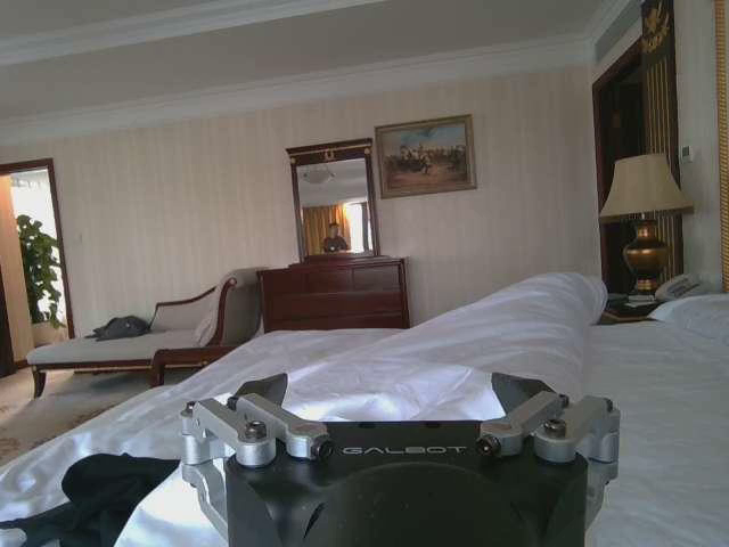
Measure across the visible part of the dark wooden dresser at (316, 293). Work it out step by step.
True span ≈ 112.5 cm
Opposite edges: (263, 295), (406, 292)
Apparent span = sqrt((406 - 263)^2 + (295 - 292)^2) = 143 px
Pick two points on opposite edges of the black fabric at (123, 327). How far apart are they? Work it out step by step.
True span ≈ 45.9 cm
Opposite edges: (94, 331), (148, 324)
Apparent span = sqrt((148 - 94)^2 + (331 - 324)^2) = 54 px
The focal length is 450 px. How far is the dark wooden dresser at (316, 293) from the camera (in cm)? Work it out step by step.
Distance = focal length * true span / apparent span = 450 * 112.5 / 143 = 354.0 cm
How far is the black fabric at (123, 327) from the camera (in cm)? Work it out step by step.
Distance = focal length * true span / apparent span = 450 * 45.9 / 54 = 382.5 cm
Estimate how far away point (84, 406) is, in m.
3.247
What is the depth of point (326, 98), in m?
3.803
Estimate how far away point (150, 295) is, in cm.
417.7
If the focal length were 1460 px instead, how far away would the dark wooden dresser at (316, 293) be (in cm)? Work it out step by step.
Distance = focal length * true span / apparent span = 1460 * 112.5 / 143 = 1148.6 cm
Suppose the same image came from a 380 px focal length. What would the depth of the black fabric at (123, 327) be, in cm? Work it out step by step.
Distance = focal length * true span / apparent span = 380 * 45.9 / 54 = 323.0 cm
